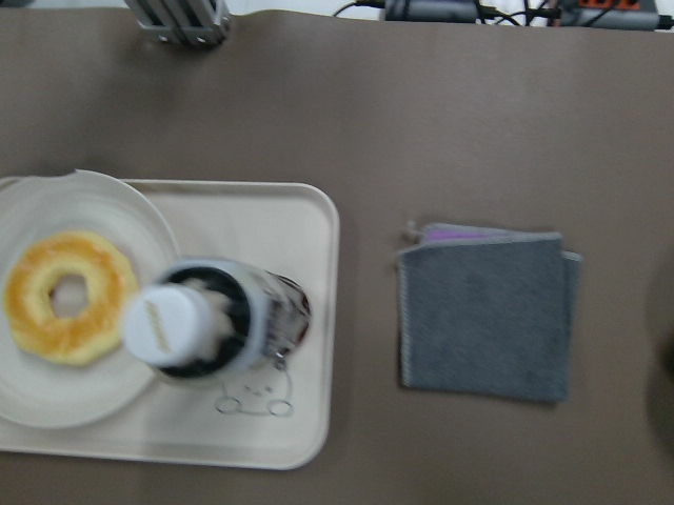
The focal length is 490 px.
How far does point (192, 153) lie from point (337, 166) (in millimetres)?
123

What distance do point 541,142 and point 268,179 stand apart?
0.223 m

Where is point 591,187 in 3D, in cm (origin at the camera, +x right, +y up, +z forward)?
(20.0, 5.0, 38.4)

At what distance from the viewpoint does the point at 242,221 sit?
0.398m

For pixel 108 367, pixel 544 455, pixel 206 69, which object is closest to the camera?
pixel 544 455

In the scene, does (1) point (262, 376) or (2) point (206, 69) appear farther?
(2) point (206, 69)

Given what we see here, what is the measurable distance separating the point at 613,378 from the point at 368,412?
0.187m

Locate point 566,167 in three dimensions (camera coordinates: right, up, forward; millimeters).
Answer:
(181, 66, 387)

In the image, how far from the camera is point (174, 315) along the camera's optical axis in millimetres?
182

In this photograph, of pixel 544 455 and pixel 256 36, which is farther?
pixel 256 36

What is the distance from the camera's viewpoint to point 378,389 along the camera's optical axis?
378 mm

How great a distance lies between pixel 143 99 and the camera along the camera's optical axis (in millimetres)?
418

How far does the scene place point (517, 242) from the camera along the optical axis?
373mm

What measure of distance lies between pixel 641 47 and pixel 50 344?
0.521m

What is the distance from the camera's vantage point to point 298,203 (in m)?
0.397

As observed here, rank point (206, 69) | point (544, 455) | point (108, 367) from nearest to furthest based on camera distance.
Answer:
point (544, 455) → point (108, 367) → point (206, 69)

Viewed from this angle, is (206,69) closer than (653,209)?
No

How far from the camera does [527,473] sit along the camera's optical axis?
0.363 m

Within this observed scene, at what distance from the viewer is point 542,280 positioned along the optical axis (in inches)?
14.55

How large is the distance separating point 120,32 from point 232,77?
111 mm

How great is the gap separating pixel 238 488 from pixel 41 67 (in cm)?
39.6

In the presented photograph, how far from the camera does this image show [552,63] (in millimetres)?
397

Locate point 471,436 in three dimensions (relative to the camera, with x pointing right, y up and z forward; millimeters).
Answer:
(101, -140, 369)
